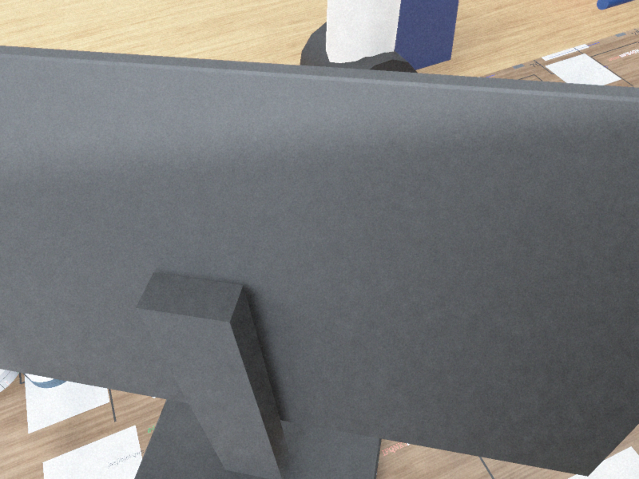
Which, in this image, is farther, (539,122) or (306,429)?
(306,429)

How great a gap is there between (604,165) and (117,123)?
0.197 metres

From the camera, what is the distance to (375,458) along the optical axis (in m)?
0.510

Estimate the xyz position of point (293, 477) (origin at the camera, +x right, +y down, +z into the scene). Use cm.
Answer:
(-2.4, 21.7, 50.4)

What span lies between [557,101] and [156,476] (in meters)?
0.479

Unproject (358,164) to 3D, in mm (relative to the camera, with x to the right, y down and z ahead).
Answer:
(16, -31, 228)

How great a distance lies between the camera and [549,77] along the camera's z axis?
90.2 cm

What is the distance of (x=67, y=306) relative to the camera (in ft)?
1.254

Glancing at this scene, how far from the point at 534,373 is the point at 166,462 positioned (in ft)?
1.176

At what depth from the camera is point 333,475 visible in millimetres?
503

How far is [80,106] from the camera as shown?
0.236 meters

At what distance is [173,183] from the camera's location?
10.28 inches

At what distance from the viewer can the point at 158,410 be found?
564 mm

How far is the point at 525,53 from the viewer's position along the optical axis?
8.697ft

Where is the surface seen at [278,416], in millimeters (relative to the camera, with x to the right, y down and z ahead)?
(-33, 144, 449)

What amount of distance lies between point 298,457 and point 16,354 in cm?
26.5

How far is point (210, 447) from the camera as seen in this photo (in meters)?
0.526

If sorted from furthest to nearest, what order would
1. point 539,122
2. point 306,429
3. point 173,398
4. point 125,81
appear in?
1. point 306,429
2. point 173,398
3. point 125,81
4. point 539,122

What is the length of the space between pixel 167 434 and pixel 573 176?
1.510 ft

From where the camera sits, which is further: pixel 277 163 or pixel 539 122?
pixel 277 163

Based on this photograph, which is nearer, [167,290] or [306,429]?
[167,290]

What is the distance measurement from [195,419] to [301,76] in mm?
433

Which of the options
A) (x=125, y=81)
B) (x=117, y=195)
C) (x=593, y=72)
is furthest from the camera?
(x=593, y=72)
